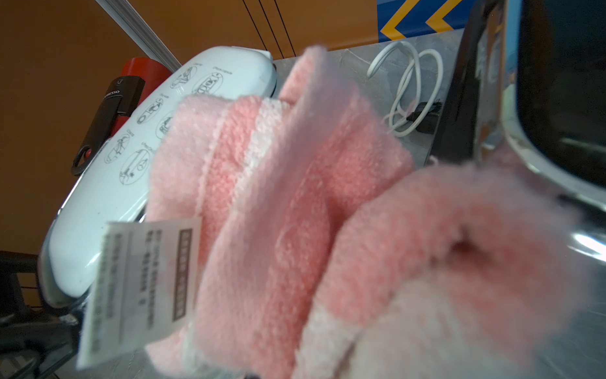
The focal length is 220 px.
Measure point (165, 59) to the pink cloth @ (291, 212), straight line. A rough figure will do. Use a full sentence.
The Euclidean distance from point (165, 59) to the pink cloth @ (291, 212) measures 83 cm.
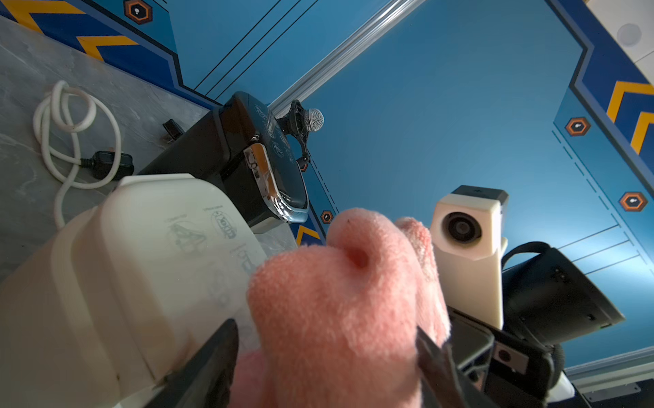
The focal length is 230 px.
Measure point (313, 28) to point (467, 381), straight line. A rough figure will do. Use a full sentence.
The Euclidean distance from point (313, 28) to point (467, 381) measures 77 cm.
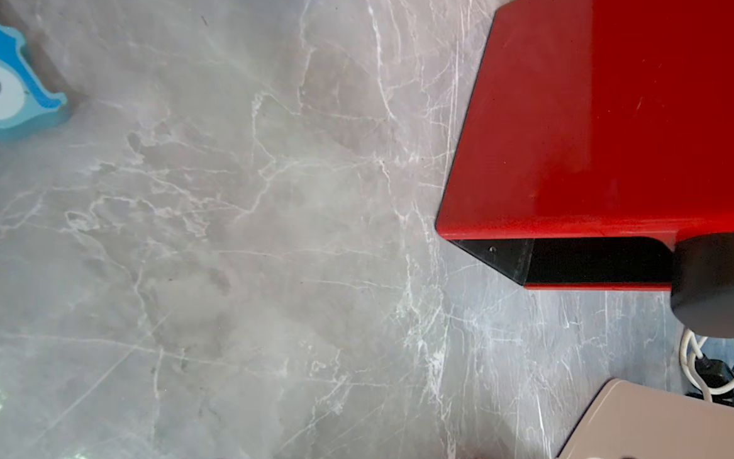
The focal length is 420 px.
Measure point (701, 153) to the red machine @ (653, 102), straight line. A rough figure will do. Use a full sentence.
The Euclidean distance from point (701, 153) to the red machine @ (653, 102) measures 4 cm.
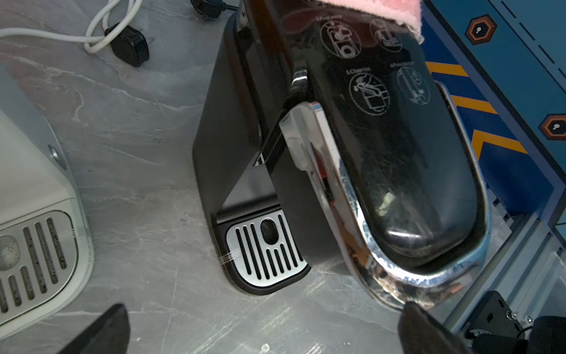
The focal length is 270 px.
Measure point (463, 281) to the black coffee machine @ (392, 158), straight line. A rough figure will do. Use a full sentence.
The Euclidean distance from point (463, 281) to the black coffee machine @ (392, 158) measures 6 cm.
